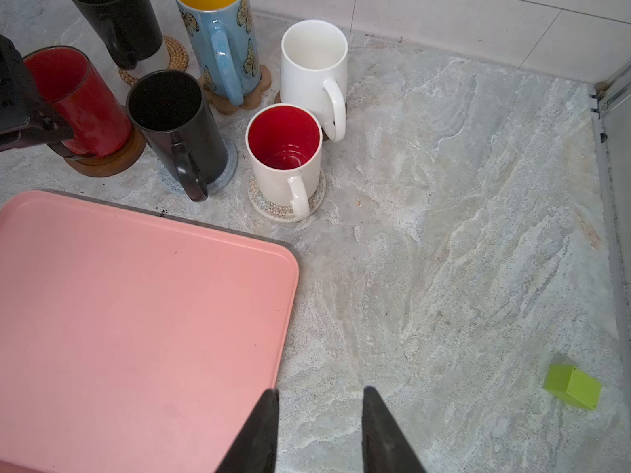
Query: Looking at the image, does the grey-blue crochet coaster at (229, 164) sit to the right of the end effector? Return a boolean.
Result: false
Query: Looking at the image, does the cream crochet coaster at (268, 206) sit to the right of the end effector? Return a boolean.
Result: false
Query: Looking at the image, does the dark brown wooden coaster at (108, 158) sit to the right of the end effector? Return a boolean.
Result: false
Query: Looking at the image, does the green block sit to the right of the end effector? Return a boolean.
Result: true
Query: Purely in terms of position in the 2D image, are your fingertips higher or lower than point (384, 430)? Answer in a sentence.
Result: In the 2D image, the fingertips appear higher than point (384, 430).
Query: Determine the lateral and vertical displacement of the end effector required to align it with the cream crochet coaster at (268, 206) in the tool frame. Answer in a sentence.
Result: You'd move 5.8 cm left and 2.9 cm down.
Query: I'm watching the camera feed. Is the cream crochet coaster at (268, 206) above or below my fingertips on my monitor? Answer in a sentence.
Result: The cream crochet coaster at (268, 206) appears above the fingertips in the frame.
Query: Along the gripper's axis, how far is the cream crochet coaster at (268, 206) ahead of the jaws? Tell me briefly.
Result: About 28.6 cm.
